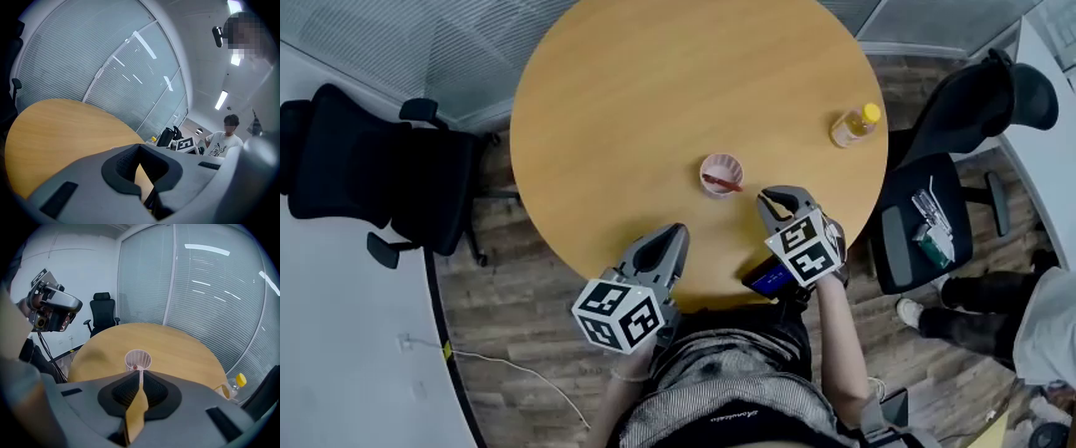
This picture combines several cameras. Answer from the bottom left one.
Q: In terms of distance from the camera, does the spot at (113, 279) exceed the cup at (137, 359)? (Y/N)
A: Y
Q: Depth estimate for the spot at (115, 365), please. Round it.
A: about 27 cm
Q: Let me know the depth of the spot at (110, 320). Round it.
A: about 131 cm
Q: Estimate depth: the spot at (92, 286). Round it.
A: about 91 cm
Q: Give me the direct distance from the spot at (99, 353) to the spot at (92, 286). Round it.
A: about 141 cm
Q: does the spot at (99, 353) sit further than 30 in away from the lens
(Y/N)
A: N
